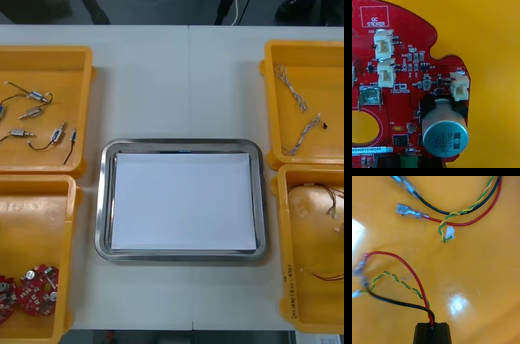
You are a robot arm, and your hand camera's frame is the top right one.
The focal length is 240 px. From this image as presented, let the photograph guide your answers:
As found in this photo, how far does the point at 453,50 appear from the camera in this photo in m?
0.14

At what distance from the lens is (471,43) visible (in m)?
0.14

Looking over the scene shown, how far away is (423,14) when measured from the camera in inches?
5.09

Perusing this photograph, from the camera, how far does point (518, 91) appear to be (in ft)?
0.51

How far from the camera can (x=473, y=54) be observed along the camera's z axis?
14.2 centimetres

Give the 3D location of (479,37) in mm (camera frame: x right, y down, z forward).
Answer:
(25, -27, 138)

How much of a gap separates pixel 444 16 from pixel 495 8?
0.03 meters

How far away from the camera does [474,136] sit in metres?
0.17

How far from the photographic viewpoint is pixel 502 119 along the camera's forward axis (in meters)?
0.17

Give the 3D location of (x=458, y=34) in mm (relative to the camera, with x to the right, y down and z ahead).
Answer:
(13, -29, 136)

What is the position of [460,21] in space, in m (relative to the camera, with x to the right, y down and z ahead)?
(0.014, -0.035, 0.133)

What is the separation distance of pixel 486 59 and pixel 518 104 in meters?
0.04

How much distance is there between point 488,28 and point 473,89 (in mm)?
40

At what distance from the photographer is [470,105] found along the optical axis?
159mm

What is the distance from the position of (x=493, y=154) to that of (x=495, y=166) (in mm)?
10

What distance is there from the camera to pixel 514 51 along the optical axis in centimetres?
14.3
